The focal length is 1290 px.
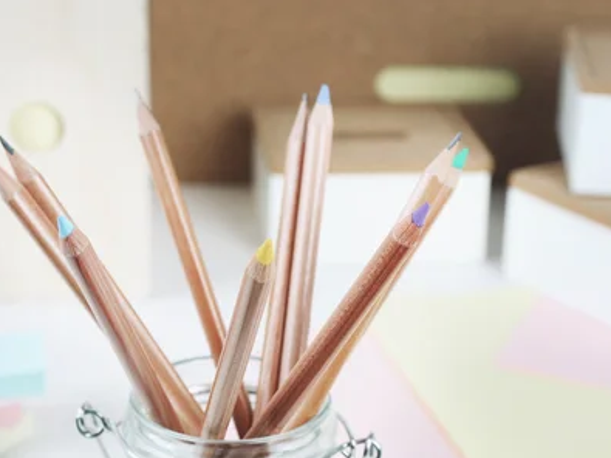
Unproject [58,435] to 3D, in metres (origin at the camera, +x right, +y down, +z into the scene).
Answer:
(-0.11, 0.09, 0.57)

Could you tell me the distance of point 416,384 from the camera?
0.63 m

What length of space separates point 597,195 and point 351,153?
15 centimetres

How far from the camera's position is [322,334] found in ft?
1.23

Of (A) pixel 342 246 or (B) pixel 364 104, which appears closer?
(A) pixel 342 246

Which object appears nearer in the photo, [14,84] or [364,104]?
[14,84]

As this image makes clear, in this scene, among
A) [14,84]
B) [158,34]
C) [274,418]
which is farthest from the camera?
[158,34]

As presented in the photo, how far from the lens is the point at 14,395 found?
55 cm

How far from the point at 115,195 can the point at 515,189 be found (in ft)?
0.78

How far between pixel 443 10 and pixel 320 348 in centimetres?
57

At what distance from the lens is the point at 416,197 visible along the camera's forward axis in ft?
1.29

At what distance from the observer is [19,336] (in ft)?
1.97

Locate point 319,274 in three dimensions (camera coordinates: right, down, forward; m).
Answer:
(0.01, 0.03, 0.76)

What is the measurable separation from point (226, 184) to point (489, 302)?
0.26 meters

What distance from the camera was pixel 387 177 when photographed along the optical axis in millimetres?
768

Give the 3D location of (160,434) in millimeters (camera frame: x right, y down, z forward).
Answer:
(-45, 63, 394)

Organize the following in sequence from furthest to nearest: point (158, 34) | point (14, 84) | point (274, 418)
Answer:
point (158, 34)
point (14, 84)
point (274, 418)

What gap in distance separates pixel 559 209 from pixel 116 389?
0.93 feet

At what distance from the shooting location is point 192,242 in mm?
440

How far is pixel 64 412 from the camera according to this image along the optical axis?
59 cm

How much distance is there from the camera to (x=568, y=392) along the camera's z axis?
2.05ft

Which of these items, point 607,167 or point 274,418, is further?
point 607,167

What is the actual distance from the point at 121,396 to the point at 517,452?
18cm
